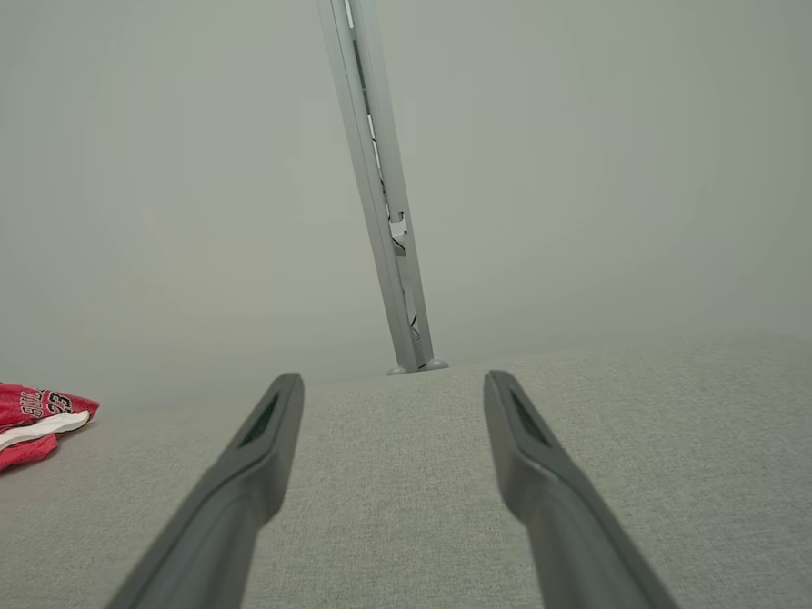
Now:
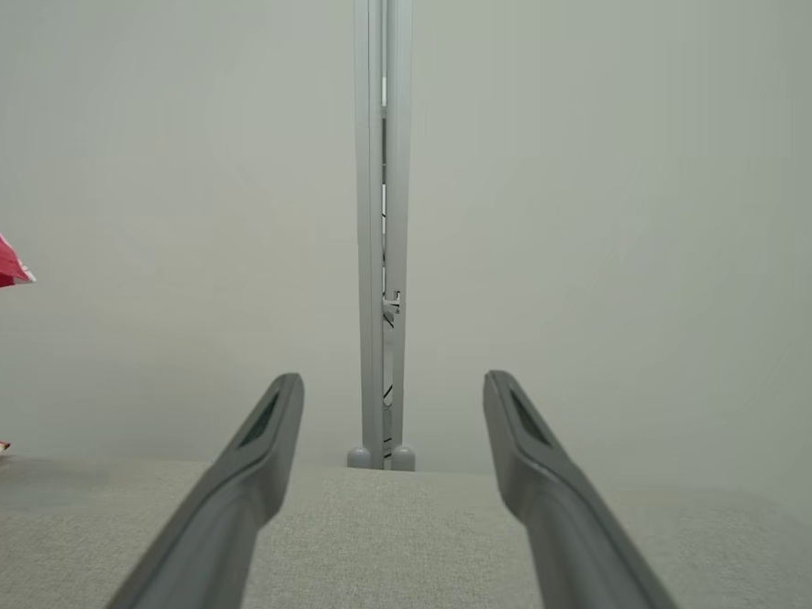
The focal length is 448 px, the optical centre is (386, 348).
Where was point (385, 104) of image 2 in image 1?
[354, 26]
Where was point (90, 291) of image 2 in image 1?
[122, 273]
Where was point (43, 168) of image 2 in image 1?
[51, 166]
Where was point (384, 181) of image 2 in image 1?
[368, 108]
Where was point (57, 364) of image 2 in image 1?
[111, 345]
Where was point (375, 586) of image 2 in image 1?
[420, 447]
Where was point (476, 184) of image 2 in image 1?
[458, 88]
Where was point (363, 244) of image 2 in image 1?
[360, 173]
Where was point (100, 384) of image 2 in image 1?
[152, 356]
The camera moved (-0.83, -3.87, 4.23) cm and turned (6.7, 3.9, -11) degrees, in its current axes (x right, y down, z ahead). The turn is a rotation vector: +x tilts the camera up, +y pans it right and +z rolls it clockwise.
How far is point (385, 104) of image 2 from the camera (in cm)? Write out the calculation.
Match in image 1: (354, 26)
Lens distortion: small
Corrected for the turn = (354, 26) rotated by (-6.7, -3.9, 11) degrees = (380, 96)
Shift in y = 96 - 104 = -8 px, too small to triangulate
Depth by eye ≈ 60.4 cm
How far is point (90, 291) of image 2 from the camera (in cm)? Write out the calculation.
Match in image 1: (122, 273)
Lens distortion: small
Corrected for the turn = (122, 273) rotated by (-6.7, -3.9, 11) degrees = (100, 271)
Shift in y = 271 - 291 = -20 px
Pixels from centre = 271 - 348 = -77 px
Depth = (focal length · move down - pixels from centre · move ahead) / shift = (448 · (-3.87) - (-77) · 4.23) / (-20) = (-1733.76 - (-325.71)) / (-20) = -1408.05 / (-20) = 70.4 cm
